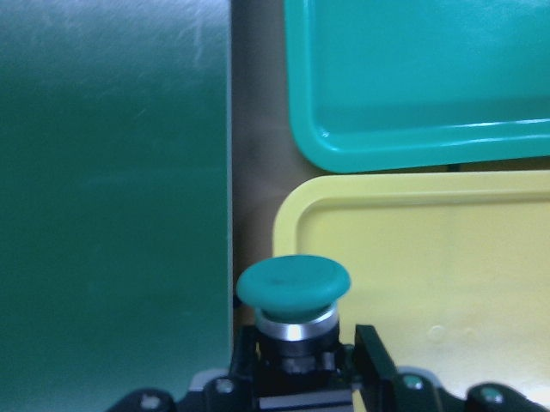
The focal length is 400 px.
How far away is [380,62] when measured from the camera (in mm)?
273

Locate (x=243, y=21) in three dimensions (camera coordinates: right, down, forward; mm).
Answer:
(-24, -118, 257)

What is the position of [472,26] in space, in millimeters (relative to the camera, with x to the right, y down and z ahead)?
(135, -125, 278)

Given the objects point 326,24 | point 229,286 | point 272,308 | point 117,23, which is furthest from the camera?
point 326,24

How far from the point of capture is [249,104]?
0.266 metres

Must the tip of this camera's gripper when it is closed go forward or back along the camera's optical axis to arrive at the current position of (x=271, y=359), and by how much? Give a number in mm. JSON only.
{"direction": "back", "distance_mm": 22}

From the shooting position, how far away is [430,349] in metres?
0.315

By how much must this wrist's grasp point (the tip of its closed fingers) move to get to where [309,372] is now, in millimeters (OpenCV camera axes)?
(-1, -3, -26)

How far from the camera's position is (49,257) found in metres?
0.193

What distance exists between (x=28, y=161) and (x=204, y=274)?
0.099 meters

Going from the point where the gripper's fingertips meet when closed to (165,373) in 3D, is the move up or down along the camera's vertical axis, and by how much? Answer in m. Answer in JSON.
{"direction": "down", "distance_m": 0.031}

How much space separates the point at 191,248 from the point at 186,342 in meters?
0.052

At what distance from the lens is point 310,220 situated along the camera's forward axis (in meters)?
0.282

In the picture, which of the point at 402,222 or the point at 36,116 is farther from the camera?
the point at 402,222

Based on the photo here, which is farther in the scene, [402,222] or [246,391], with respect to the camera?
[402,222]

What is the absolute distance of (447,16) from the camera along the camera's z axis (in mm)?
275

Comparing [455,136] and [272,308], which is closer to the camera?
[272,308]

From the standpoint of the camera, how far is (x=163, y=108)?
19.0 centimetres

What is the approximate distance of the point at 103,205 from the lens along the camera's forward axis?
193mm

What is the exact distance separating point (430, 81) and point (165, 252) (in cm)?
21.4

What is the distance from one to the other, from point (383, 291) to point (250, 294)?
0.185 meters

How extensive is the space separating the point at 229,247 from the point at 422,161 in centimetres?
13.9

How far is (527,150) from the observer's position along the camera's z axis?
268 mm

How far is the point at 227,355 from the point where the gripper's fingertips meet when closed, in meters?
0.072

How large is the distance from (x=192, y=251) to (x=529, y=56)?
0.277 metres

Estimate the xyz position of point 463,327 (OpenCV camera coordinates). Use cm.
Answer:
(14.6, 9.9, 31.6)

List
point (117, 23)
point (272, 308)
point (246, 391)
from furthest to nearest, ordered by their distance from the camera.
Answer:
1. point (117, 23)
2. point (272, 308)
3. point (246, 391)
